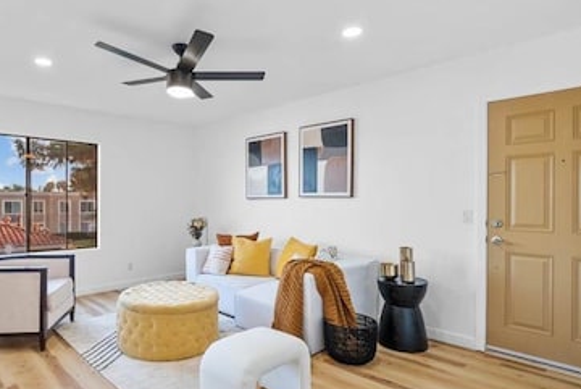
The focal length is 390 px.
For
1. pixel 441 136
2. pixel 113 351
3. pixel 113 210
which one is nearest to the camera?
pixel 113 351

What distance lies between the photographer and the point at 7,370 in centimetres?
255

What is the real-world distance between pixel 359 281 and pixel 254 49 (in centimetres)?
221

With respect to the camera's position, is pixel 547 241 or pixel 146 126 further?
pixel 146 126

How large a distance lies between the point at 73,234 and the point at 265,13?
3.96 metres

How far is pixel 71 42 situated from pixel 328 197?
2.91m

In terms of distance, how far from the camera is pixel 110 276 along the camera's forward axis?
502 centimetres

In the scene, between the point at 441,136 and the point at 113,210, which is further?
the point at 113,210

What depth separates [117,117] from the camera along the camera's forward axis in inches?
201

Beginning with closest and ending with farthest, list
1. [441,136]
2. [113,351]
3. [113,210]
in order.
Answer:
[113,351]
[441,136]
[113,210]

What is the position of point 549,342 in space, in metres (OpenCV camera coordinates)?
(1.87, 1.12, 3.21)

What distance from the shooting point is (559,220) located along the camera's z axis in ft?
10.5

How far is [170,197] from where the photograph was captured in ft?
19.0

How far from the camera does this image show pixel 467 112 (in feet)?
11.8

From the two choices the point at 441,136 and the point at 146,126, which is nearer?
the point at 441,136

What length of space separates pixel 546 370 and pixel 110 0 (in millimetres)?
3939

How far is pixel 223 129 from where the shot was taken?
5.66 metres

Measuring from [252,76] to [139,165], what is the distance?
321cm

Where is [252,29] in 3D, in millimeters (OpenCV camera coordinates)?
(-304, -1174, 2805)

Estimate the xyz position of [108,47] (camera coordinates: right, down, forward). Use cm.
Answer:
(-115, -92, 230)

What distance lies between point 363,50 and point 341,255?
205cm

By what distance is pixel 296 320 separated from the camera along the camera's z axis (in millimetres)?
3159

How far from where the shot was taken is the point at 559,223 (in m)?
3.20
